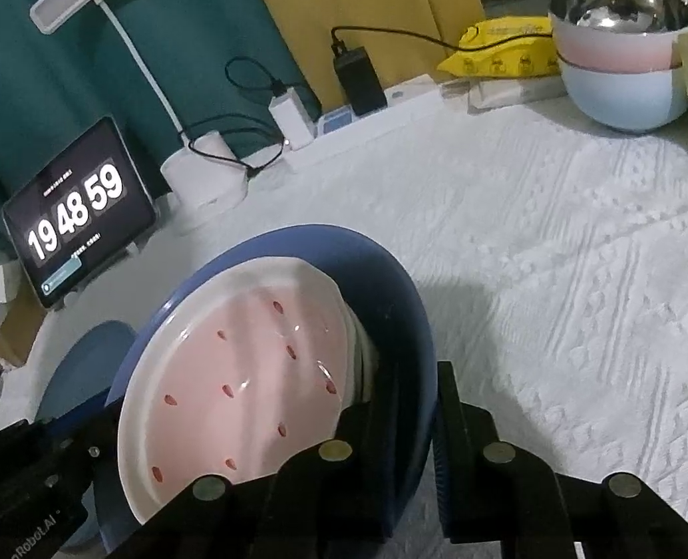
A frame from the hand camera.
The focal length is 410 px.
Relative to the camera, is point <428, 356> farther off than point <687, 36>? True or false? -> false
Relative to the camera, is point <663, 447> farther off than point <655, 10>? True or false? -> false
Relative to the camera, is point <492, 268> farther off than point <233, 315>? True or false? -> true
